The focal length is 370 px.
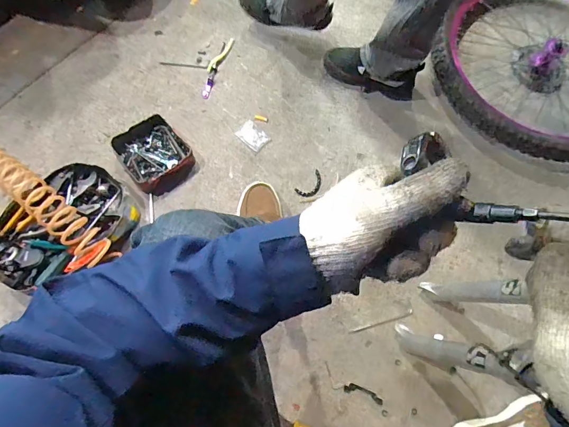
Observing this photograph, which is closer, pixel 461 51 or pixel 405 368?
pixel 405 368

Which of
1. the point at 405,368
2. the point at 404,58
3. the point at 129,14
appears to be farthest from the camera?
the point at 129,14

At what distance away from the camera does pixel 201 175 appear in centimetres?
93.8

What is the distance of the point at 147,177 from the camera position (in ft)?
2.95

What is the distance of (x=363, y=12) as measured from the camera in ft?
3.59

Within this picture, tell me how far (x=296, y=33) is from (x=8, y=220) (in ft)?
2.84

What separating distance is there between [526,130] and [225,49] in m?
0.82

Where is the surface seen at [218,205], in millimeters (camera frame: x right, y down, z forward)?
(-162, -19, 916)

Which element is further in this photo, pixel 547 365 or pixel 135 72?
pixel 135 72

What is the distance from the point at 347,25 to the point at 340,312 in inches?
31.66

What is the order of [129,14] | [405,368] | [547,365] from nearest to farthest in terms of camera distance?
[547,365] < [405,368] < [129,14]

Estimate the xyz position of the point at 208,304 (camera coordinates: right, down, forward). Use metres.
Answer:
(-0.057, 0.068, 0.278)

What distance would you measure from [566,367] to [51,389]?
13.07 inches

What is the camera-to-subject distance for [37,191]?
822 millimetres

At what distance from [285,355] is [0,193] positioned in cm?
77.3

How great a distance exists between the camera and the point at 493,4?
3.656 ft

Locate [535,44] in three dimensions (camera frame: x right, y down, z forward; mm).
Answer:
(724, -488, 1075)

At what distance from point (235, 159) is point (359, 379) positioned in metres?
0.60

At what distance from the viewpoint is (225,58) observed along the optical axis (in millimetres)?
1032

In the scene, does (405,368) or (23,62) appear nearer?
(405,368)

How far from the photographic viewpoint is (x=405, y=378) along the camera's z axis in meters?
0.82

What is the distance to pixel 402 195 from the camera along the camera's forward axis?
0.24m

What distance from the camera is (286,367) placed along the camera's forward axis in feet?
2.71
